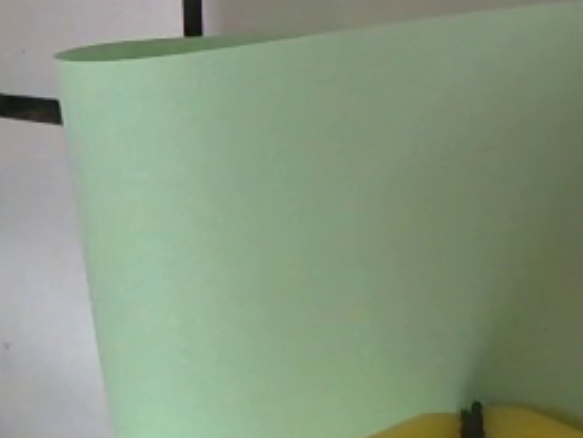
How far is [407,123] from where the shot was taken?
90 mm

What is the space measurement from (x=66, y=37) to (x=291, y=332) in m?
0.063

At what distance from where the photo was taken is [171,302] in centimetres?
11.8

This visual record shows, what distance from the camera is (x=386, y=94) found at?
9.1 centimetres

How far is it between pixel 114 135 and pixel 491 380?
0.056 meters

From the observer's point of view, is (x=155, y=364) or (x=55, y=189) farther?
(x=55, y=189)

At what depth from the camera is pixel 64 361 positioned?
0.156m

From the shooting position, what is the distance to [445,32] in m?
0.085

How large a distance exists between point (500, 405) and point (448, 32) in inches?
1.47

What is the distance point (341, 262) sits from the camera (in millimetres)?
99

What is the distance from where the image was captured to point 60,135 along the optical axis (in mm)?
147

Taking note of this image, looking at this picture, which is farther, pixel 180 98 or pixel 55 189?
pixel 55 189

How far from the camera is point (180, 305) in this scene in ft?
0.383

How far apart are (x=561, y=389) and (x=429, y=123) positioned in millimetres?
29

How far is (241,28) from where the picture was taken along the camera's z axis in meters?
0.112

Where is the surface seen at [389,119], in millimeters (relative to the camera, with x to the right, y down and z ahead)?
(10, -10, 91)

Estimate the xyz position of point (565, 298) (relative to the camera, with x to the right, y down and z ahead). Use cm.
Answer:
(2.6, 0.8, 8.4)

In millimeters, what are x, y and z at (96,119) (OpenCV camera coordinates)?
(-24, -13, 118)
